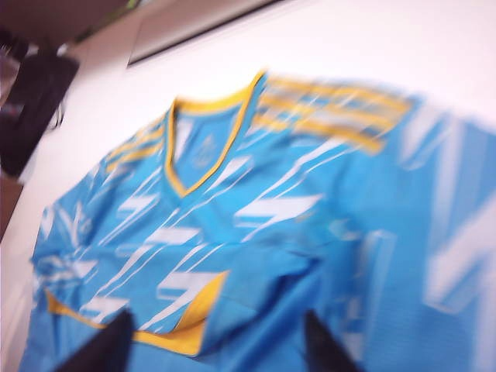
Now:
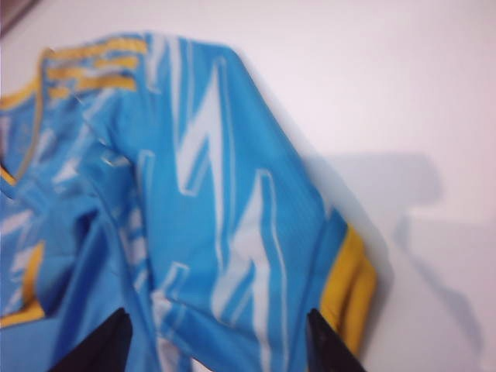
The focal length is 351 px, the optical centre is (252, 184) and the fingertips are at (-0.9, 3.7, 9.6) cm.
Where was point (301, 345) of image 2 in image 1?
out of view
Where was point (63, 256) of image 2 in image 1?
[243, 306]
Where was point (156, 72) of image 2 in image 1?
[418, 144]
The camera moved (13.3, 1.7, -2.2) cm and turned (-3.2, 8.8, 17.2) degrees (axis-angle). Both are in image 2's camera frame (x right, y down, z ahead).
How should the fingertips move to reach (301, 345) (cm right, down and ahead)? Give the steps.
Match in image 1: out of view, so can't triangulate
Estimated depth ≈ 17.8 cm
Right of the camera = (x - centre x) * depth / focal length = (301 - 252) * 17.8 / 351 = 2.5 cm
Down from the camera = (y - centre y) * depth / focal length = (345 - 184) * 17.8 / 351 = 8.2 cm
From the fingertips = (right, down, depth) - fingertips = (2.5, 8.2, 17.8) - (-0.9, 3.7, 9.6) = (3.4, 4.5, 8.2) cm
Between the fingers? no
